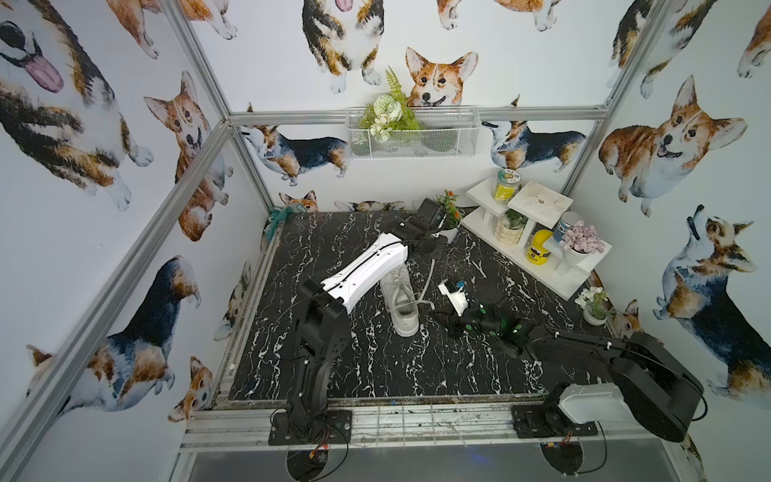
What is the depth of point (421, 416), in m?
0.772
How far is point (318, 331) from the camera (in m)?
0.524
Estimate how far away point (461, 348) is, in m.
0.884
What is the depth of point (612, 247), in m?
0.921
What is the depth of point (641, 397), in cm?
42.6
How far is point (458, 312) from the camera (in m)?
0.741
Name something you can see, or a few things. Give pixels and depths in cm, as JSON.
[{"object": "pink flowers white pot", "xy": [582, 239], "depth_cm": 80.4}, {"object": "cream bumpy pot plant", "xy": [508, 229], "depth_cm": 105.5}, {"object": "blue white can", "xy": [567, 221], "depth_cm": 87.0}, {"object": "yellow round container", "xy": [536, 254], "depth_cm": 100.9}]
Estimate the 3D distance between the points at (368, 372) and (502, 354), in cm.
39.0
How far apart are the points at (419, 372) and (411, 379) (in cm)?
3.0
